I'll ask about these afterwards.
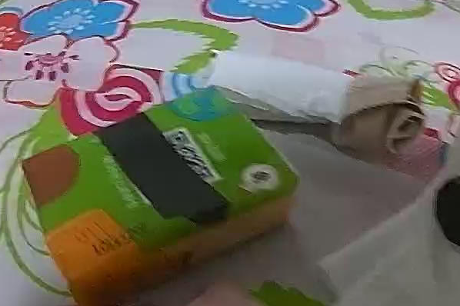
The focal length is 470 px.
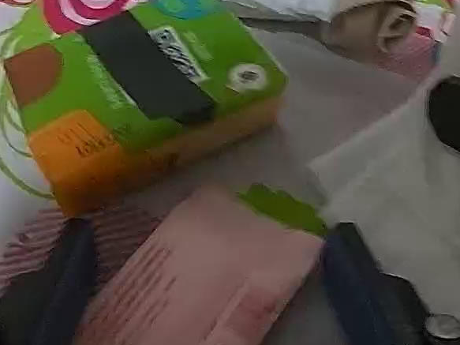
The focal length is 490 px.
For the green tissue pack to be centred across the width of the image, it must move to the right.
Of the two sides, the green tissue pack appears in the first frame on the left.
